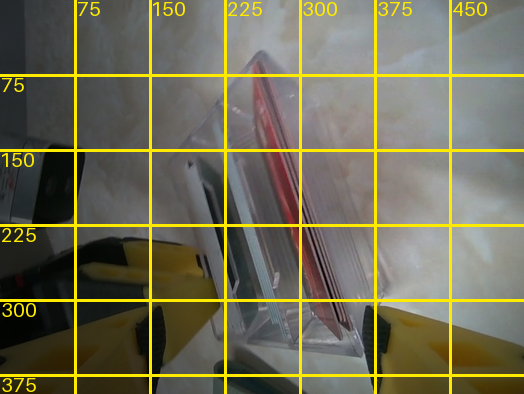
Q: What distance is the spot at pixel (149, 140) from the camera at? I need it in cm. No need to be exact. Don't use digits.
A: Twenty-eight centimetres.
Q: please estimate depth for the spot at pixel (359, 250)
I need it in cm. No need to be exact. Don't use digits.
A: Sixteen centimetres.
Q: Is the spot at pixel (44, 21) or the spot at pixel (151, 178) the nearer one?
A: The spot at pixel (151, 178).
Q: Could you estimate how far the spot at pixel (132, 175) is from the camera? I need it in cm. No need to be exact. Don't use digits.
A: Thirty-one centimetres.
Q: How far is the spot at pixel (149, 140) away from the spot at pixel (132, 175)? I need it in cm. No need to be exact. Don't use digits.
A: Five centimetres.
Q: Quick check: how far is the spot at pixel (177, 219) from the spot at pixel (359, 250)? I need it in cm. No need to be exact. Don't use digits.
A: Sixteen centimetres.
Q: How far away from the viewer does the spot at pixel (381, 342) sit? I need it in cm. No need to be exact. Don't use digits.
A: Eight centimetres.
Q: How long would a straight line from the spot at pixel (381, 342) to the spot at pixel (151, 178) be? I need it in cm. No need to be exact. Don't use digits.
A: Twenty-five centimetres.
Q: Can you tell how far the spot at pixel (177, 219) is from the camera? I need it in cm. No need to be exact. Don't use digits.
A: Twenty-six centimetres.
